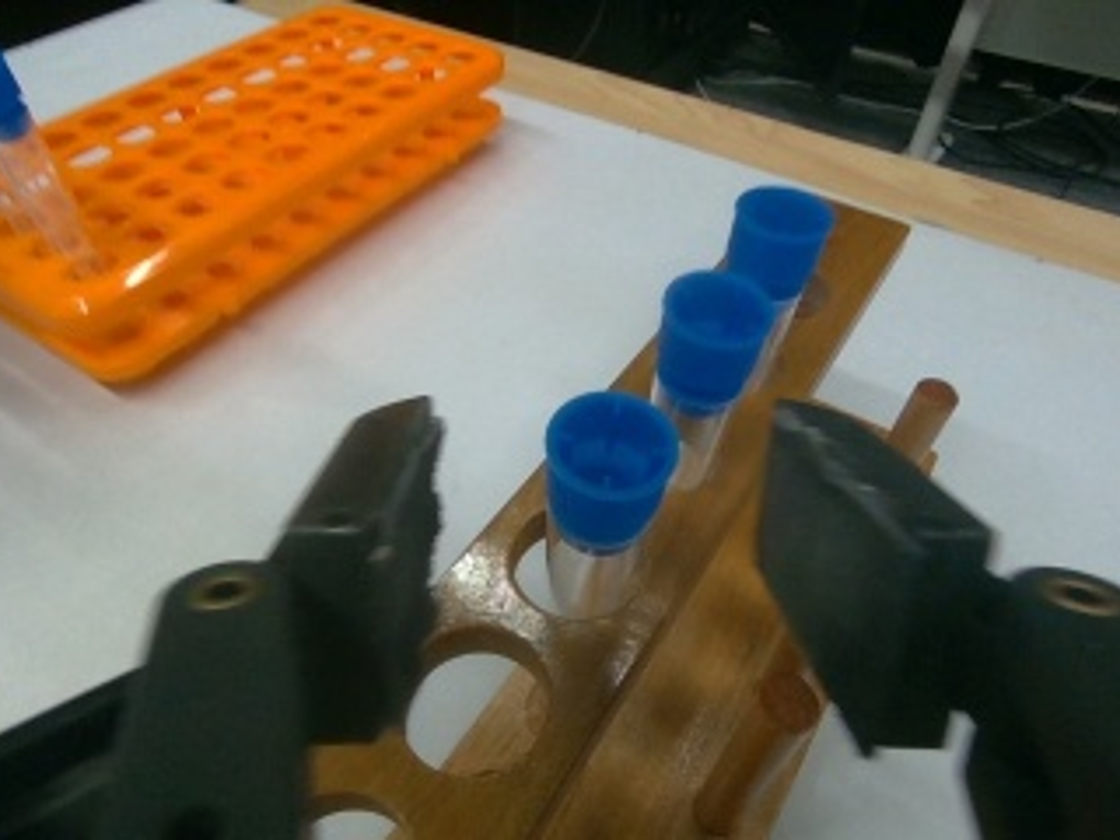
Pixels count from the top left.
Q1. What are the camera-frame x, y, z coordinates of the blue-capped test tube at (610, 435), in m? The axes are x right, y down, z forward.
A1. 0.011, 0.002, 0.099

